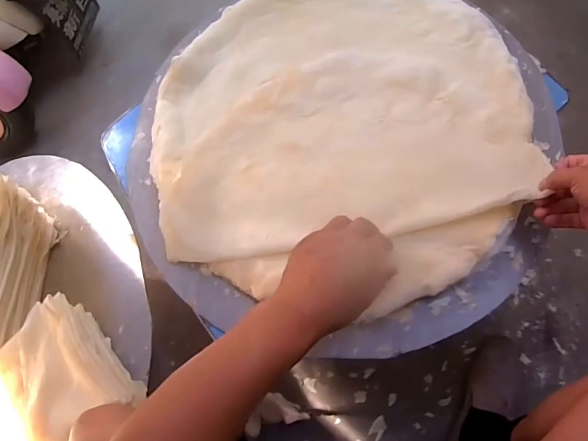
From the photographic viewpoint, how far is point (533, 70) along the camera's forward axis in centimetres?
58.4

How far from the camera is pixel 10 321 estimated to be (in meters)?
0.533

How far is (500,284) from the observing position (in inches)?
19.58

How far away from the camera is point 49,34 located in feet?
3.291

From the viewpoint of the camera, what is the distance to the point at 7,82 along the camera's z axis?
0.857 m

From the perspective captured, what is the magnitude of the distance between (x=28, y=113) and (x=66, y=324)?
31.28 inches

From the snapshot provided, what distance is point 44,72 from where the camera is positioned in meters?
1.027

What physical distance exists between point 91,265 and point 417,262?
463 millimetres

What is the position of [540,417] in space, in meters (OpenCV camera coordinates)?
(0.291, 0.252, 0.454)

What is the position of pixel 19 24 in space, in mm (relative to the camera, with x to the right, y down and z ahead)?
(-717, -460, 892)

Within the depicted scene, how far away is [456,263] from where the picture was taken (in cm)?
47.2

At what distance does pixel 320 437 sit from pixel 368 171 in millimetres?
489

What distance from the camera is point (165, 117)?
0.589 meters

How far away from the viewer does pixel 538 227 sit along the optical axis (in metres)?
0.502

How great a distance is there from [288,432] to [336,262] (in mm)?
463

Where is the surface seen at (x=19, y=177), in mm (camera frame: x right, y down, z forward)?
(-516, -69, 715)
